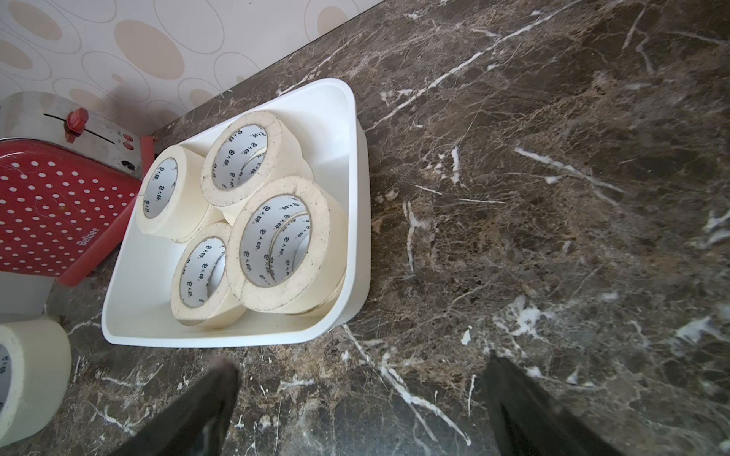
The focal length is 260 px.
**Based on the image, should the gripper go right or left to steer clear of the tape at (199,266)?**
right

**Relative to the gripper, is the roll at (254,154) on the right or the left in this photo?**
left

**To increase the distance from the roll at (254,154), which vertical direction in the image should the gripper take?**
down

